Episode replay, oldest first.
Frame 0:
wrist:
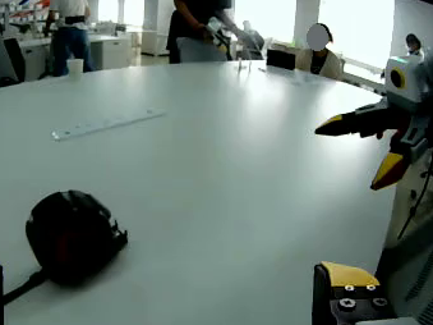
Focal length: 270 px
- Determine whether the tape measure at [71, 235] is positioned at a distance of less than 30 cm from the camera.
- Yes
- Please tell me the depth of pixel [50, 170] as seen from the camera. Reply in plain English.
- That's 38.8 cm.
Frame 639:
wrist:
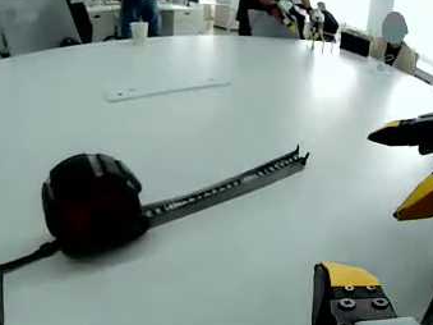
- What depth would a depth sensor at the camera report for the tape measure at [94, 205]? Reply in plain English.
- That's 19.0 cm.
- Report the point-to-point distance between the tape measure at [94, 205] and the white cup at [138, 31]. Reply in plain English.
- Just about 90.1 cm.
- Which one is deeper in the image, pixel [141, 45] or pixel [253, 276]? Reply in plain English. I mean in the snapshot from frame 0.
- pixel [141, 45]
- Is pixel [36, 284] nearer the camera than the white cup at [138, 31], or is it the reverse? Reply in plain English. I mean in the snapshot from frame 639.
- Looks like pixel [36, 284].
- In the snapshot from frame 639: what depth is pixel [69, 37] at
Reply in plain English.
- Close to 102.8 cm.
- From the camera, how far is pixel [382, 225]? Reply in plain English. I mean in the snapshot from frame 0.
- Close to 38.6 cm.
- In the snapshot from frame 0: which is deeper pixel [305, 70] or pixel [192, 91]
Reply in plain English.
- My answer is pixel [305, 70].
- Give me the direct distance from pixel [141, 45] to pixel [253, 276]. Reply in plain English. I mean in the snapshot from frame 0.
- 619.4 cm or so.
